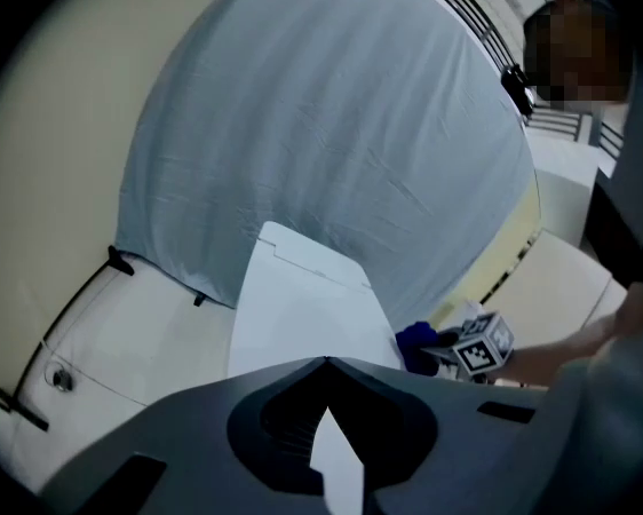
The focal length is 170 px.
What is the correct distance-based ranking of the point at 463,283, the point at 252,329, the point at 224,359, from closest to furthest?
the point at 252,329 → the point at 224,359 → the point at 463,283

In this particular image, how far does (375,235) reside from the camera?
2.426 feet

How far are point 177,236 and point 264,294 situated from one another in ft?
2.128

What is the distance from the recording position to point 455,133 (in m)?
0.557

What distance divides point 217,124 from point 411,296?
4.222 feet

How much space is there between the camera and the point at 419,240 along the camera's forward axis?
0.791 metres

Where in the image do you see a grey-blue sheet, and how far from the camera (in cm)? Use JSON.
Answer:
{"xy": [331, 124], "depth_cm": 52.5}

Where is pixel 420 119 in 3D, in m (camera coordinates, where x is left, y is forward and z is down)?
(-0.385, 0.525, -0.559)

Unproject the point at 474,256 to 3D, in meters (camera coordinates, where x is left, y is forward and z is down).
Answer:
(-1.070, 0.964, -0.014)

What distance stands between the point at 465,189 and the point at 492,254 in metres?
0.832

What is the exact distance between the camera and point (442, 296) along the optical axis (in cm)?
109.0

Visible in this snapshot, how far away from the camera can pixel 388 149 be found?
0.578 metres

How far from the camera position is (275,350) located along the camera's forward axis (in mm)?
222

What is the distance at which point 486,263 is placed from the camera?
109.5cm

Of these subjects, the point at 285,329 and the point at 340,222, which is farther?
the point at 340,222

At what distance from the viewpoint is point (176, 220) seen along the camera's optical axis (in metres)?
0.612

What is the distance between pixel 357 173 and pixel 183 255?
826 mm

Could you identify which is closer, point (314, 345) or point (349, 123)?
point (314, 345)

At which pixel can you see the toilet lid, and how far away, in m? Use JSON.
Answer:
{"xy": [298, 308], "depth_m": 0.317}
